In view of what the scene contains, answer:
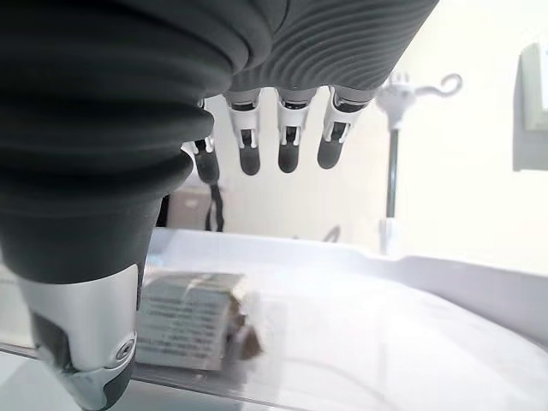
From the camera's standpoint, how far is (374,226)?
597 mm

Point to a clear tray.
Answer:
[360,300]
